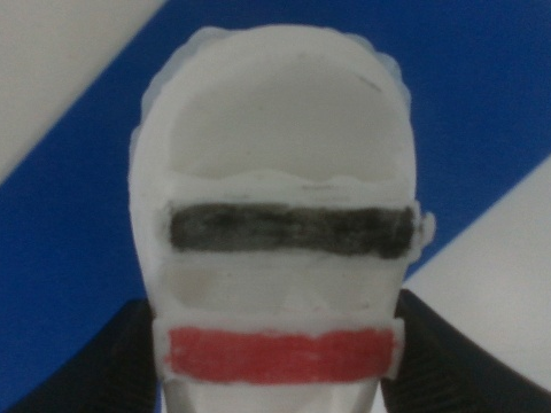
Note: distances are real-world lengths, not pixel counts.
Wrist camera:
### How far is pixel (238,326) away from pixel (119,60)?
Roughly 0.083 metres.

### From this vantage point, how far off is pixel (119,60)?
Roughly 0.136 metres.

### Which one is more in the foreground, pixel (338,168) or pixel (40,359)?
Pixel (338,168).

### What is the depth value of pixel (54,257)?
Roughly 0.149 metres.

